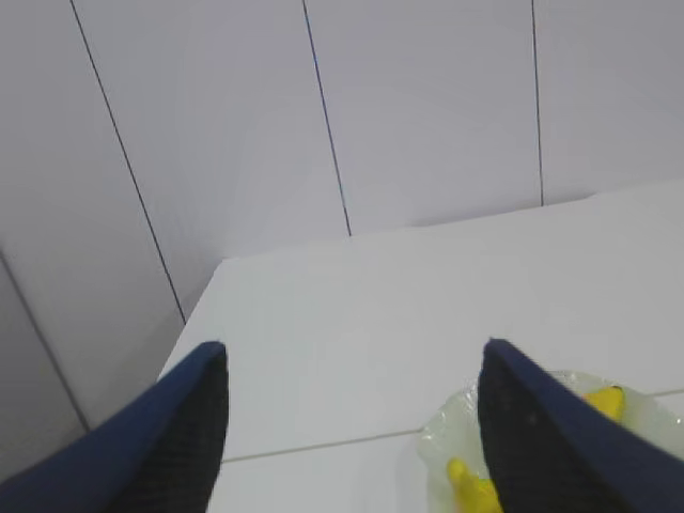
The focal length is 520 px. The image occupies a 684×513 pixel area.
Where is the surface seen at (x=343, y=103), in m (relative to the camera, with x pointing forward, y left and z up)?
(0.997, -0.001, 0.258)

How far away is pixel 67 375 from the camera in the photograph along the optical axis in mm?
1241

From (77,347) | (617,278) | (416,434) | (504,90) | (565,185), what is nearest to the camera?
(416,434)

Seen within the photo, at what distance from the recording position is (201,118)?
1.00 m

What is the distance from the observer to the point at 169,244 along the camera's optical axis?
3.636 ft

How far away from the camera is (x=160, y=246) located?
3.643 ft

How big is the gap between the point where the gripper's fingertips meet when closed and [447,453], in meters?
0.39

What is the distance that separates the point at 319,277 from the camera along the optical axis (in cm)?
95.1

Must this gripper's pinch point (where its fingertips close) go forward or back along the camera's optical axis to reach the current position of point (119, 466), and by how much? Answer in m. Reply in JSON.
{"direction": "back", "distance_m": 0.048}

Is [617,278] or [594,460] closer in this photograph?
[594,460]

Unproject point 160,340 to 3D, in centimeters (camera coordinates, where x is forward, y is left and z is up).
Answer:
(120.5, 41.6, -23.2)

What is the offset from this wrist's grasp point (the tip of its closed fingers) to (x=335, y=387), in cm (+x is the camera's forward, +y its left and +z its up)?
(52.6, 1.2, -14.7)

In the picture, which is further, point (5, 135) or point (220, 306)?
point (5, 135)

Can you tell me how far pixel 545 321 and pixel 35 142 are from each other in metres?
0.95

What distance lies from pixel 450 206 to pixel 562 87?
0.999 ft

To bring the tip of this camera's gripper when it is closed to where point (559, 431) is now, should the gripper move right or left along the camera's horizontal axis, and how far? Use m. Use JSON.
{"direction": "right", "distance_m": 0.030}

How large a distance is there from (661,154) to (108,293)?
3.871 feet

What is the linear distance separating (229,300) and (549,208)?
64.4cm

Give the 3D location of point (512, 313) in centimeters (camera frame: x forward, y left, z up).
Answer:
(72.4, -23.3, -10.3)

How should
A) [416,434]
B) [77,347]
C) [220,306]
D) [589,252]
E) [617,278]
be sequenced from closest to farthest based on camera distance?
[416,434]
[617,278]
[589,252]
[220,306]
[77,347]

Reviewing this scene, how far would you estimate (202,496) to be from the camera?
0.335 feet

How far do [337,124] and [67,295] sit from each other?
2.272 feet

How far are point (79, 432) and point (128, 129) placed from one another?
776 millimetres

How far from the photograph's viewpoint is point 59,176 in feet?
3.41

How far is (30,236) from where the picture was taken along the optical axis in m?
1.09

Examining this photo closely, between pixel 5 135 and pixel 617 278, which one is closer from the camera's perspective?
pixel 617 278

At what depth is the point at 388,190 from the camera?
1.07 m
